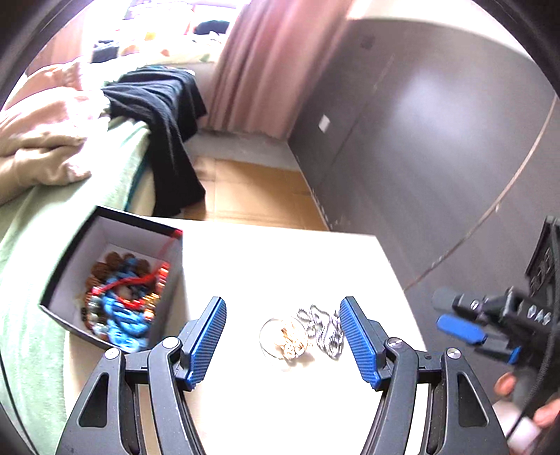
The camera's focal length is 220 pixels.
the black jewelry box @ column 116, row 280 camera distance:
5.7 inches.
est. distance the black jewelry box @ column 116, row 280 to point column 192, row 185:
26.8 inches.
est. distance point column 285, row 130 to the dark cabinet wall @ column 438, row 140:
46.3 inches.
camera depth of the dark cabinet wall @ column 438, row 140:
19.9 inches.
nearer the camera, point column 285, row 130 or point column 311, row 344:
Point column 311, row 344.
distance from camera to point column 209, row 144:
48.3 inches.
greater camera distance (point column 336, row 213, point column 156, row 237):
Point column 336, row 213.
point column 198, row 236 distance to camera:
9.6 inches.
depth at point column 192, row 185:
29.5 inches.
